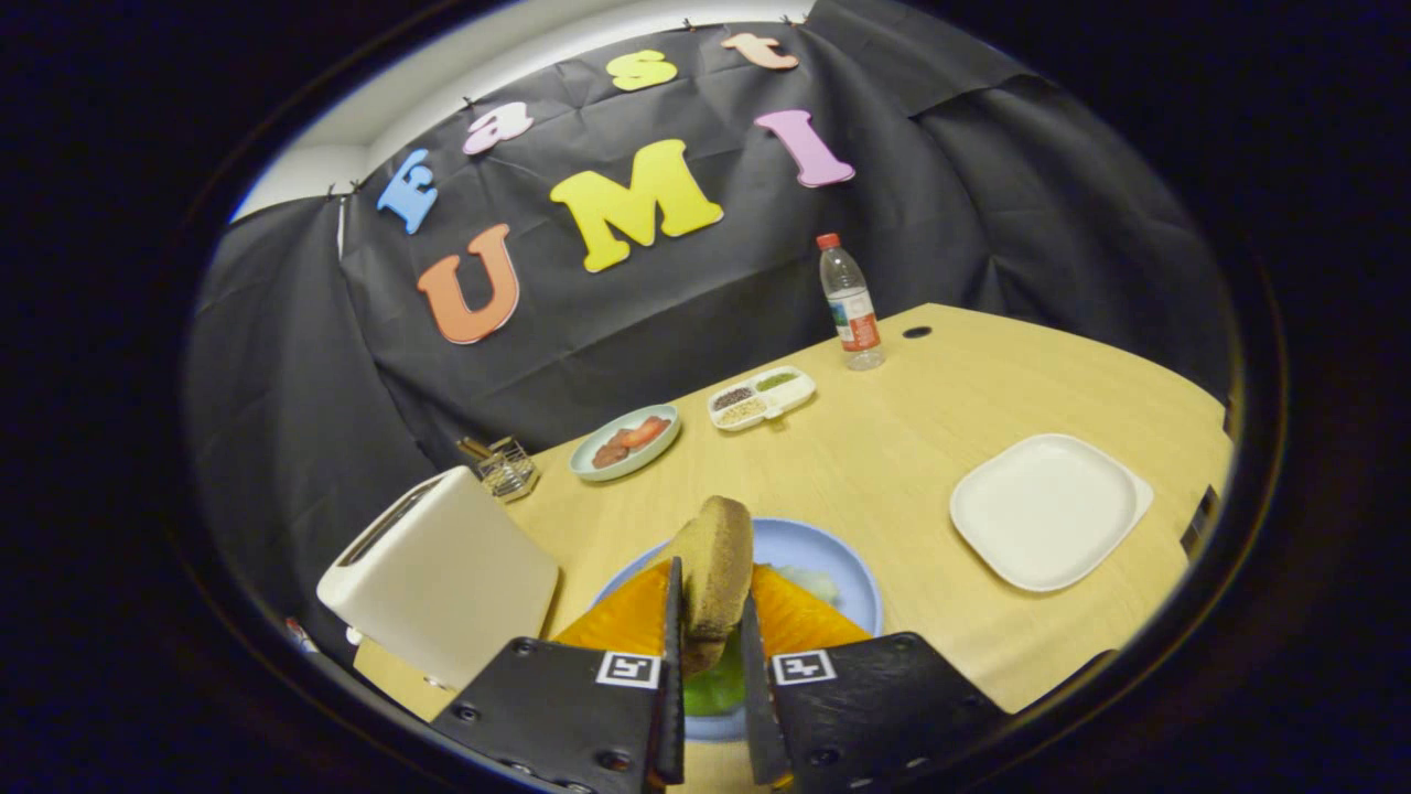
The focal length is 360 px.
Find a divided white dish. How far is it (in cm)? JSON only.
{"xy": [764, 397], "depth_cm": 54.7}
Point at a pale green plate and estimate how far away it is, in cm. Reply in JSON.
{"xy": [625, 441], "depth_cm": 57.6}
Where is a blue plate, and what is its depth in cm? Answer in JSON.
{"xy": [821, 550], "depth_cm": 21.4}
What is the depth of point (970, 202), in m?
0.652
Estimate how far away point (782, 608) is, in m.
0.097
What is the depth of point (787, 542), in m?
0.238
